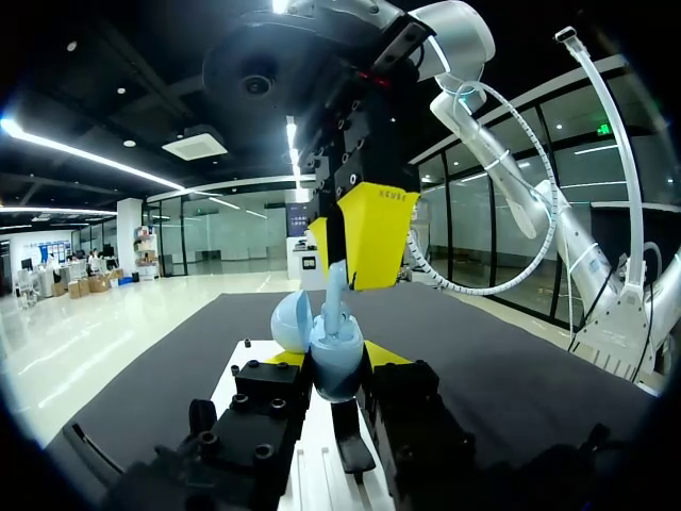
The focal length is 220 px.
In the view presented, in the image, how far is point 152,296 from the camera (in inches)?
110.74

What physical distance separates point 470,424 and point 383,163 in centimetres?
22.2

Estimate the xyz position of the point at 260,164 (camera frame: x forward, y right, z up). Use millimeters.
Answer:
(4434, -1858, 2108)

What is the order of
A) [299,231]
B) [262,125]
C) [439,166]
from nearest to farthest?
[262,125], [439,166], [299,231]

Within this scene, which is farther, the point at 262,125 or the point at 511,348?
the point at 262,125

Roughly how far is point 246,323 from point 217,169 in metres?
5.121

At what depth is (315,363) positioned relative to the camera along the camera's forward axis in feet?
0.307

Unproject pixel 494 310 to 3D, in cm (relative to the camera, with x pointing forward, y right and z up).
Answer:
(195.1, 160.0, -54.3)

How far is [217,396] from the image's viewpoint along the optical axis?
0.605 ft

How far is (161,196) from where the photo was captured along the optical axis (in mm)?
4283

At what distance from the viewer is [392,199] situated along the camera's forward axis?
72 millimetres

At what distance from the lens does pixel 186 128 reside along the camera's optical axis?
2.359m

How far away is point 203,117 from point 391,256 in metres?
3.636

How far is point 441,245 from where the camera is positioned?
11.564ft

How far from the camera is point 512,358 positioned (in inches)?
8.85

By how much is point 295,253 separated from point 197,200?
3.876m

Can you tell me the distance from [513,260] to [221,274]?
17.513ft

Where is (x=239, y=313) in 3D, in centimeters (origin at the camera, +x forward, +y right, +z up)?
(48.7, -24.9, -13.0)

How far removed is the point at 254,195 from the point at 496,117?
4719 millimetres

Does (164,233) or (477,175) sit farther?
(164,233)

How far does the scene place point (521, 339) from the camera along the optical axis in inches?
10.47

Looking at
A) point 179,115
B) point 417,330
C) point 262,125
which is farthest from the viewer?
point 262,125
